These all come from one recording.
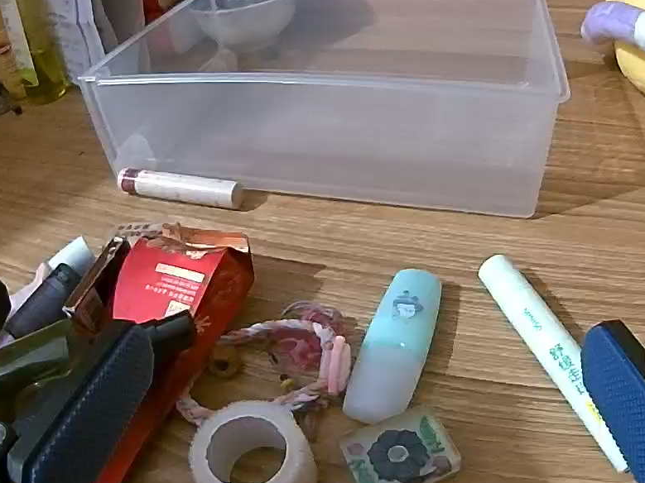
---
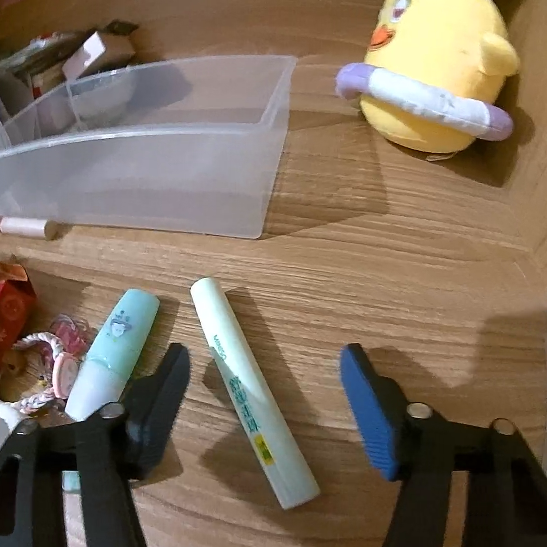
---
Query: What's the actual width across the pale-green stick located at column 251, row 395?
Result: 1.5 centimeters
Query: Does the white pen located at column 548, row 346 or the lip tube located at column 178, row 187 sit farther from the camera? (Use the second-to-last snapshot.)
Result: the lip tube
